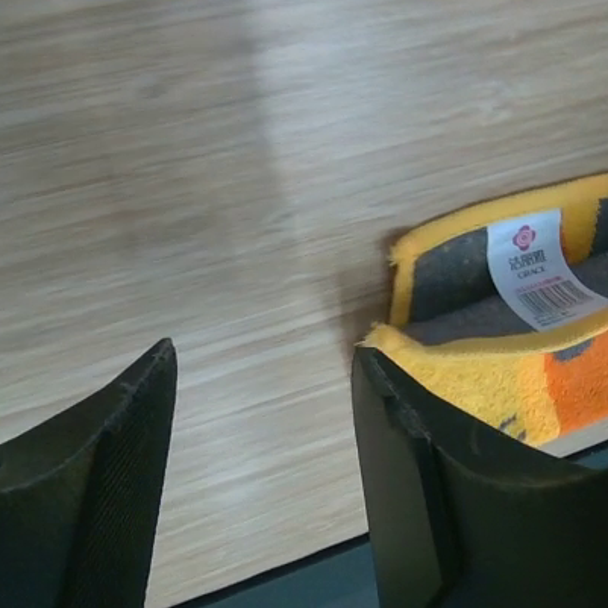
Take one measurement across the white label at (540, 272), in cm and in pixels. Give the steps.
Physical span ≈ 4.0 cm
Endpoints: (511, 220), (568, 322)
Span in the image = √((568 - 511)² + (322 - 220)²) = 117 px
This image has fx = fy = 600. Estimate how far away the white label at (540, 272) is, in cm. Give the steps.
Distance from the camera = focal length · physical span / span in the image = 600 · 4.0 / 117 = 20.5 cm
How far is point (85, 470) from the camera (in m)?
0.075
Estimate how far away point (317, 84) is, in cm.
16.4
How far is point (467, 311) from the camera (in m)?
0.207
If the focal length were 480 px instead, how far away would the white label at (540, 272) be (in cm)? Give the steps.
Distance from the camera = focal length · physical span / span in the image = 480 · 4.0 / 117 = 16.4 cm
